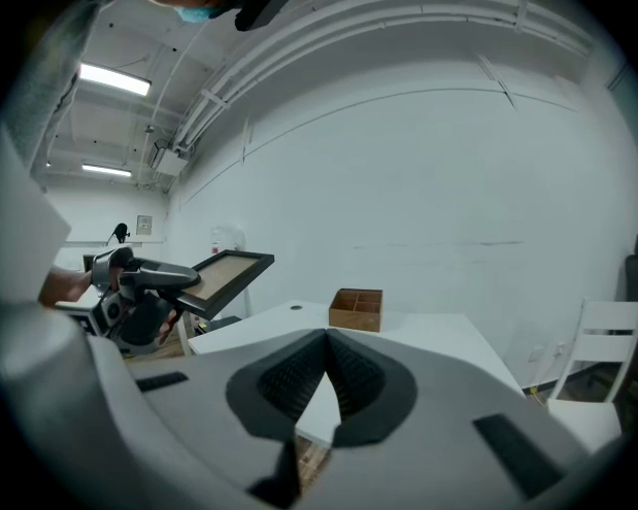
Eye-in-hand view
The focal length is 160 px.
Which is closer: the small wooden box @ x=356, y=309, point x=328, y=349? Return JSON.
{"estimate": "point x=328, y=349"}
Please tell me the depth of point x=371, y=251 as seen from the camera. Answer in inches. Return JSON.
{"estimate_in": 33.3}
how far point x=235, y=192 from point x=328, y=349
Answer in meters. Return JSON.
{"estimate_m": 1.765}
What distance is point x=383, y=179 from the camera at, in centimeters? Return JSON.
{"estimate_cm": 77.8}
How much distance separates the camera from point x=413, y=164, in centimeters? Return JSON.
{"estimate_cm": 68.7}
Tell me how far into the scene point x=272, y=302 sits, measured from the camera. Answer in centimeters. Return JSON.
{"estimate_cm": 126.0}
